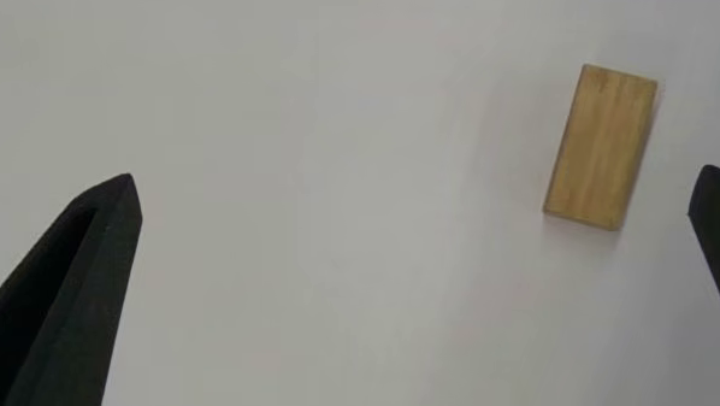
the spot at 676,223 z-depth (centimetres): 31.8
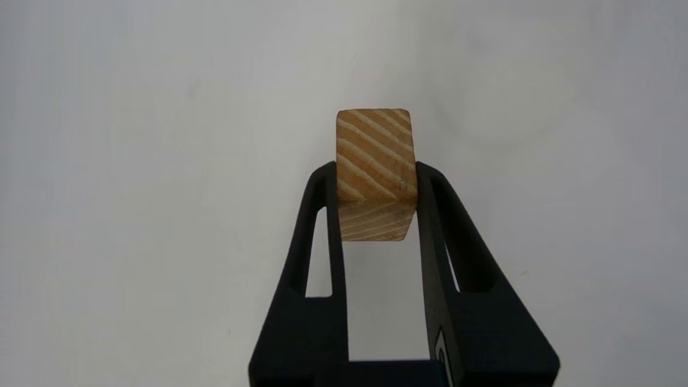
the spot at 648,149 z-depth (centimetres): 26.9
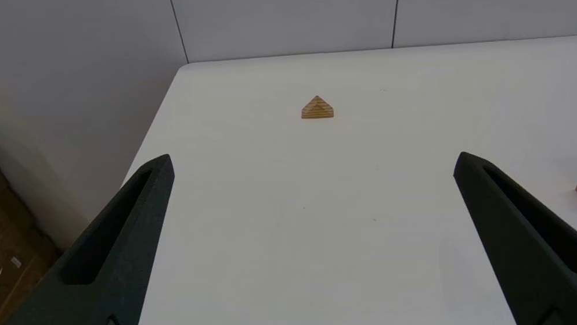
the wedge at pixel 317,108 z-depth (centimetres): 56.3
